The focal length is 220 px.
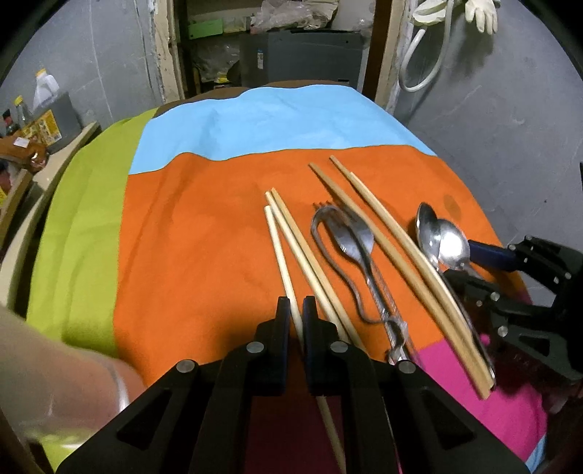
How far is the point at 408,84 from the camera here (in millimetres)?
570

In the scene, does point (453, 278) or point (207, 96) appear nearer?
point (453, 278)

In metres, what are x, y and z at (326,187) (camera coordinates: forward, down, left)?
(0.179, -0.049, -0.028)

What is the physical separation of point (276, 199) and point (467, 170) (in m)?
0.734

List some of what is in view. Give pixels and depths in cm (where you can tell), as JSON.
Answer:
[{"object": "cloth", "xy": [204, 255], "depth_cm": 13.5}, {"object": "walls", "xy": [510, 120]}, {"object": "thin chopsticks", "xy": [294, 247], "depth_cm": 14.1}, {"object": "forks", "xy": [355, 241], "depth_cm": 13.9}, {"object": "thicker chopsticks", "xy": [394, 248], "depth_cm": 14.0}]

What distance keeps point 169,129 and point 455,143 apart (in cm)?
80.3

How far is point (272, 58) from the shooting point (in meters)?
0.689

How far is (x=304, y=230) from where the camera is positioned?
0.499ft

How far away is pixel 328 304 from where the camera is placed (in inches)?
4.87

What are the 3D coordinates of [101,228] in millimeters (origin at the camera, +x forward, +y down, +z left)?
(139, -15, 164)

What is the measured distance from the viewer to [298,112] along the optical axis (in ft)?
0.782

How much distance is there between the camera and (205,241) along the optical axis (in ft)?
0.461

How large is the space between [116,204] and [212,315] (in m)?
0.139

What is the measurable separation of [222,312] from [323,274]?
6.3cm

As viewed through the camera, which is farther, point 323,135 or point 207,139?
point 323,135

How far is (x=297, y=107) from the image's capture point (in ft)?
0.812

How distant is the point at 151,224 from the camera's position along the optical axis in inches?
5.56

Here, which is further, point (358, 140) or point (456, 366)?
point (358, 140)
